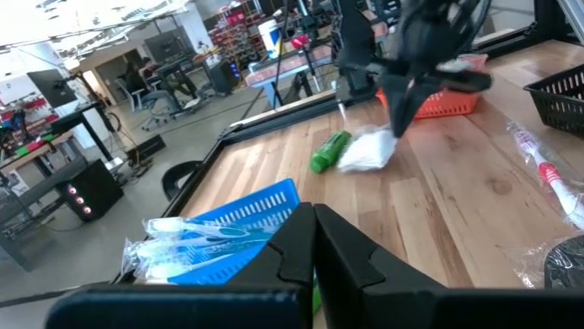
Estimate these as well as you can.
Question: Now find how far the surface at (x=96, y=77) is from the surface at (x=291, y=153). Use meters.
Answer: 5.02 m

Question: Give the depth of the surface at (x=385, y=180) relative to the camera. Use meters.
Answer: 0.44 m

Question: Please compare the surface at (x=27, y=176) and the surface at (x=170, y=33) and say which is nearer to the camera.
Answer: the surface at (x=27, y=176)

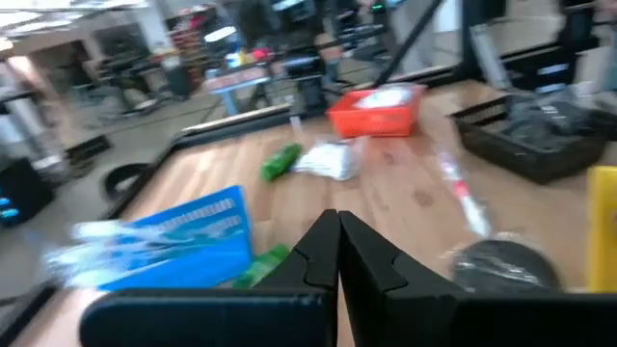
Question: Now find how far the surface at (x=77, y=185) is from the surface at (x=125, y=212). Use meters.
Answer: 3.41 m

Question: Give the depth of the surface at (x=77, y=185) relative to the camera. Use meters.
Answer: 3.24 m

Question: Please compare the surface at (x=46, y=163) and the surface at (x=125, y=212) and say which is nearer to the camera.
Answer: the surface at (x=125, y=212)

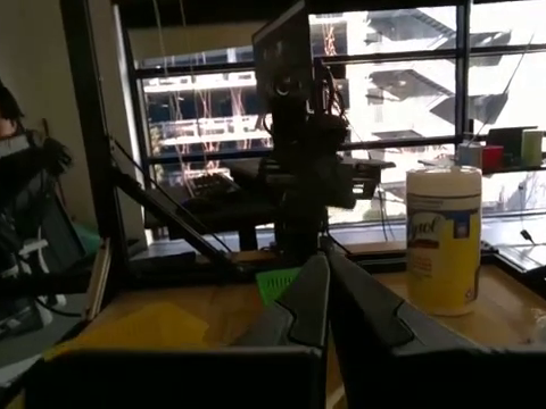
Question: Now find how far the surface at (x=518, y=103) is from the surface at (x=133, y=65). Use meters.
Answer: 3.49 m

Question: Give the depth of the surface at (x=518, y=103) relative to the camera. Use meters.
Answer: 3.25 m

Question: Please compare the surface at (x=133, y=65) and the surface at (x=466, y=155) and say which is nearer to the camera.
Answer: the surface at (x=466, y=155)

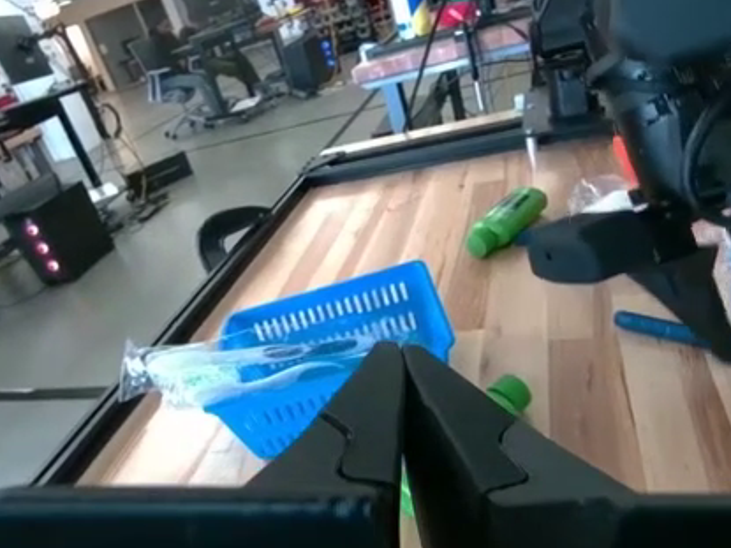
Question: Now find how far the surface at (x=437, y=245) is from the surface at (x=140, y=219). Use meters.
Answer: 3.86 m

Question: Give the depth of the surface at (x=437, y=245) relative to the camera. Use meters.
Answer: 0.57 m

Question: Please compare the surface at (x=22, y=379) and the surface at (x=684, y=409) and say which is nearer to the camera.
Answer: the surface at (x=684, y=409)

